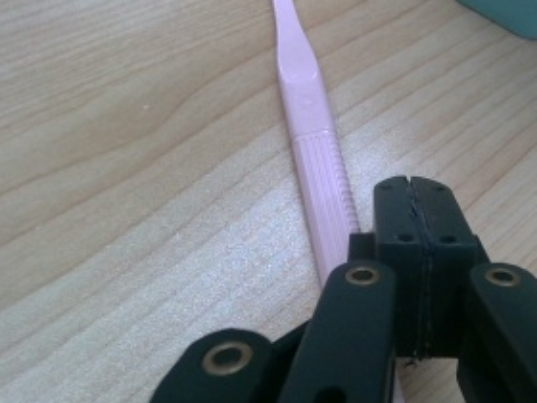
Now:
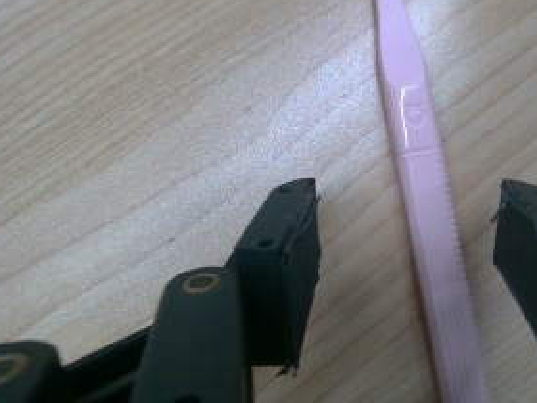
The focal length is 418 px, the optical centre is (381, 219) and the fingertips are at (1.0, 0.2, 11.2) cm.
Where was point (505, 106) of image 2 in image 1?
[400, 109]
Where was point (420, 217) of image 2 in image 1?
[313, 194]
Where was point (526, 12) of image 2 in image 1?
[412, 41]
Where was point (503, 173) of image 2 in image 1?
[402, 166]
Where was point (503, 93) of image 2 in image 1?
[397, 99]
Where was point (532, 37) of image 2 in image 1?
[419, 59]
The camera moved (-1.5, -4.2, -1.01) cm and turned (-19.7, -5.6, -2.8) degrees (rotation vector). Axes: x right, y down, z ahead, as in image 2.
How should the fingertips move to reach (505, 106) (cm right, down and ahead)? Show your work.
Same point in image 1: (400, 109)
Lens distortion: small
Without the rotation = (400, 109) rotated by (19.7, 5.6, 2.8) degrees = (459, -68)
Disparity in y = -68 − 106 = -174 px
Pixels from centre = -68 − 219 = -287 px
Depth = (focal length × move down − pixels from centre × move ahead) ÷ disparity = (418 × (-4.2) − (-287) × (-1.01)) ÷ (-174) = (-1755.6 − 289.87) ÷ (-174) = -2045.47 ÷ (-174) = 11.8 cm
Right of the camera = (x − centre x) × depth ÷ focal length = (505 − 381) × 11.8 ÷ 418 = 3.5 cm
Down from the camera = (y − centre y) × depth ÷ focal length = (106 − 219) × 11.8 ÷ 418 = -3.2 cm
From the fingertips = (right, down, depth) − fingertips = (3.5, -3.2, 11.8) − (1.0, 0.2, 11.2) = (2.5, -3.4, 0.6) cm
If I closed now, would that point be between the fingertips? no
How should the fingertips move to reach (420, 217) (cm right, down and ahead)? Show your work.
Same point in image 1: (313, 194)
Lens distortion: small
Without the rotation = (313, 194) rotated by (19.7, 5.6, 2.8) degrees = (356, 39)
Disparity in y = 39 − 217 = -178 px
Pixels from centre = 39 − 219 = -180 px
Depth = (focal length × move down − pixels from centre × move ahead) ÷ disparity = (418 × (-4.2) − (-180) × (-1.01)) ÷ (-178) = (-1755.6 − 181.8) ÷ (-178) = -1937.4 ÷ (-178) = 10.9 cm
Right of the camera = (x − centre x) × depth ÷ focal length = (420 − 381) × 10.9 ÷ 418 = 1.0 cm
Down from the camera = (y − centre y) × depth ÷ focal length = (217 − 219) × 10.9 ÷ 418 = -0.1 cm
From the fingertips = (right, down, depth) − fingertips = (1.0, -0.1, 10.9) − (1.0, 0.2, 11.2) = (0.0, -0.3, -0.3) cm
If I closed now, would that point be between the fingertips? yes
